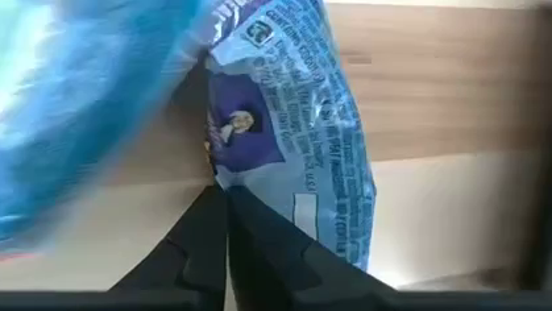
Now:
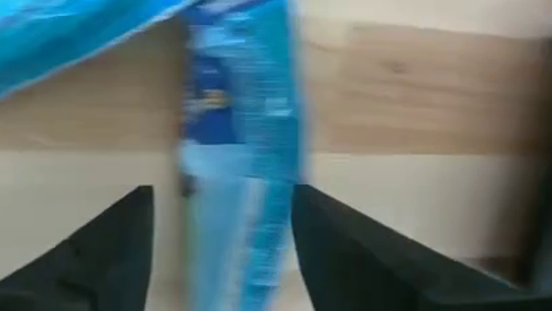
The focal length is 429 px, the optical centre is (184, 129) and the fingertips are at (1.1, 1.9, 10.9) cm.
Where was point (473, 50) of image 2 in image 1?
[450, 28]
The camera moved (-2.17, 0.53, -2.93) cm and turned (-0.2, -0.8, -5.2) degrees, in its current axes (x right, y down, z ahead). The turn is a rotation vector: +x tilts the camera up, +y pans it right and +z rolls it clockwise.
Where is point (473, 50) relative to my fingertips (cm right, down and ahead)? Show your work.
Same point in image 1: (450, 28)
Lens distortion: small
Without the rotation = (450, 28) rotated by (0.2, 0.8, 5.2) degrees = (467, 51)
Parallax in x = 467 − 473 = -6 px, too small to triangulate
Depth by eye ≈ 15.1 cm
Right of the camera = (x − centre x) × depth ÷ focal length = (473 − 184) × 15.1 ÷ 429 = 10.2 cm
Down from the camera = (y − centre y) × depth ÷ focal length = (50 − 129) × 15.1 ÷ 429 = -2.8 cm
From the fingertips = (right, down, depth) − fingertips = (10.2, -2.8, 15.1) − (1.1, 1.9, 10.9) = (9.1, -4.7, 4.2) cm
Is that point where the fingertips would close? no
